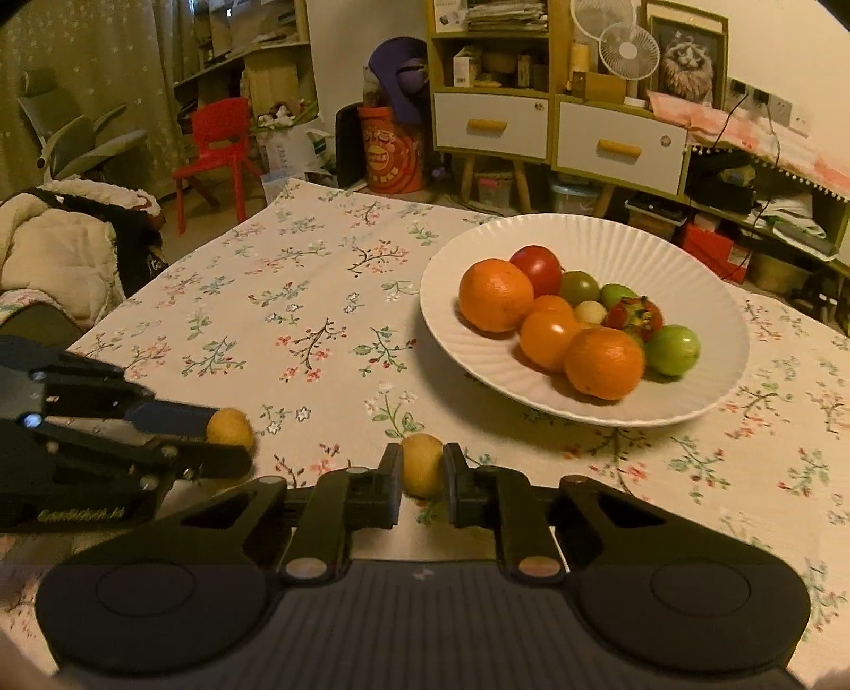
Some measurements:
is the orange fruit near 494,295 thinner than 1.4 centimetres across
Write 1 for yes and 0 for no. 0
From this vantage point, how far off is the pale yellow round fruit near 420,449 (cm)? roughly 12.3 centimetres
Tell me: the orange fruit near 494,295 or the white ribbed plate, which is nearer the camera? the orange fruit
